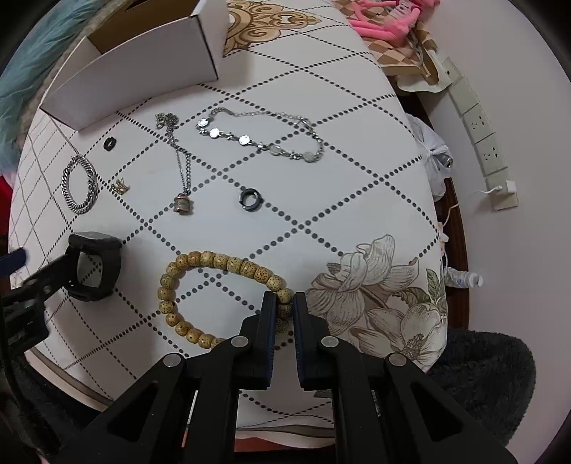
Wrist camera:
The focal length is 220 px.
3D distance between pixel (101, 178) and pixel (286, 249) ... 7 inches.
camera-to-pixel (286, 249) distance ... 5 inches.
pixel (309, 71) vs pixel (99, 252) farther ... Pixel (309, 71).
lens-to-pixel (101, 178) distance ... 5 inches.
pixel (390, 335) depth estimate ... 5 inches.
distance pixel (309, 71) to pixel (254, 357) ... 8 inches.
pixel (242, 414) compared to pixel (254, 357), nearer ... Pixel (254, 357).
